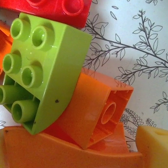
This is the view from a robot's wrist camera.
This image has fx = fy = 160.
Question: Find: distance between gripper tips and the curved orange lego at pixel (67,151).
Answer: About 2.1 centimeters.

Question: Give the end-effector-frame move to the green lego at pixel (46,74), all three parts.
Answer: Left 1.3 centimeters / up 4.5 centimeters / back 1.3 centimeters.

